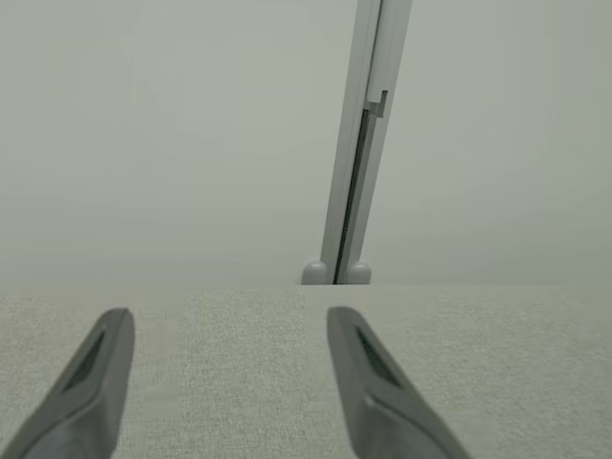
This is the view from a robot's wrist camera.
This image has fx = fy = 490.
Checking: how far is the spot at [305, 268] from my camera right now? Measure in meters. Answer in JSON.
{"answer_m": 0.821}
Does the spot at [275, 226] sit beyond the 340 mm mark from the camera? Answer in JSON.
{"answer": true}
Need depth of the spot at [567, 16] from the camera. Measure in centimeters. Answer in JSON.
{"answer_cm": 74.9}
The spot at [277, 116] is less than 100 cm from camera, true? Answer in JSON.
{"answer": true}
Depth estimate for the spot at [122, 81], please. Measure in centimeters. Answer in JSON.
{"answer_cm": 65.2}
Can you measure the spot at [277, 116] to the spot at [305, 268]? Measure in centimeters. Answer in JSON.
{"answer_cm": 25.2}
